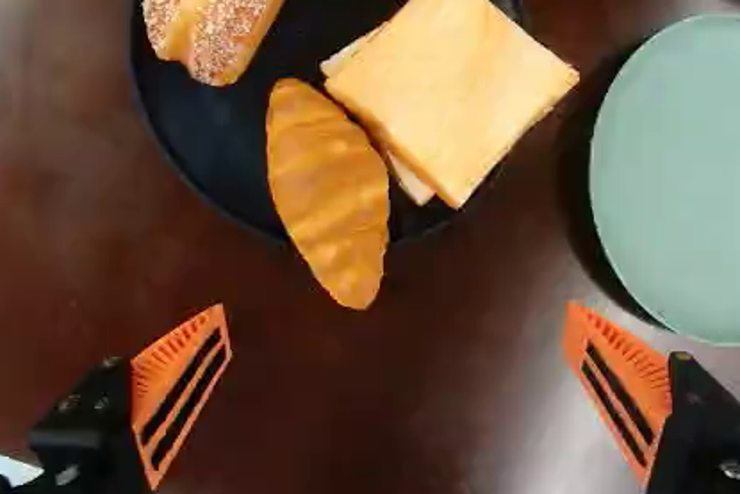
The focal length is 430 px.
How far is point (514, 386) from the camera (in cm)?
30.6
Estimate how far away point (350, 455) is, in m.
0.284
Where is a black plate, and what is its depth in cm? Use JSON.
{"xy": [209, 132], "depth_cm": 26.3}
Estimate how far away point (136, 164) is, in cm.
26.2
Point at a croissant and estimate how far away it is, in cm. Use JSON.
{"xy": [327, 193], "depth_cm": 22.7}
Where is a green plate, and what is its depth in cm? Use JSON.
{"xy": [726, 184], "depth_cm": 33.2}
